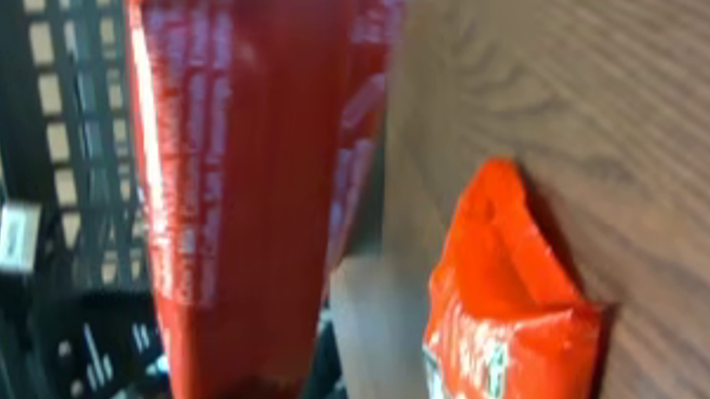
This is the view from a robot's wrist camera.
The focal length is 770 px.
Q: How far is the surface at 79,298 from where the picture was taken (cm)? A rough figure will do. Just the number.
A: 46
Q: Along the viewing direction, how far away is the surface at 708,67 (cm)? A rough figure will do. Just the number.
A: 18
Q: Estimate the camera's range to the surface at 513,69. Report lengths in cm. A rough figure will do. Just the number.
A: 28
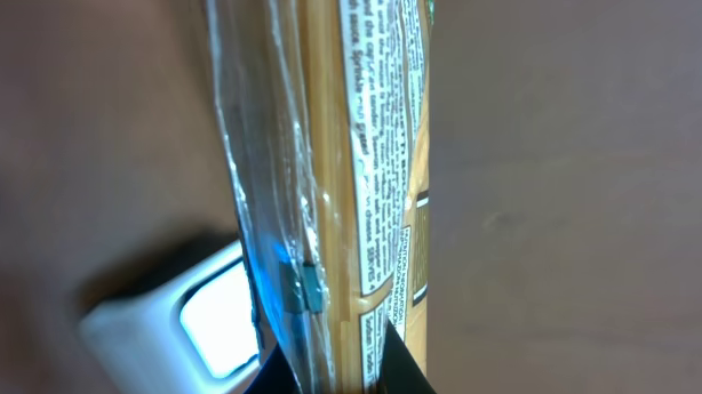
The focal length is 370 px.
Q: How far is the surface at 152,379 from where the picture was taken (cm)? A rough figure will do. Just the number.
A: 24
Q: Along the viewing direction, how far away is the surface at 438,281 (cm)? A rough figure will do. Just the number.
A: 31
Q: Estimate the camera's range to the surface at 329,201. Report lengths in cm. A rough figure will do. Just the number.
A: 6
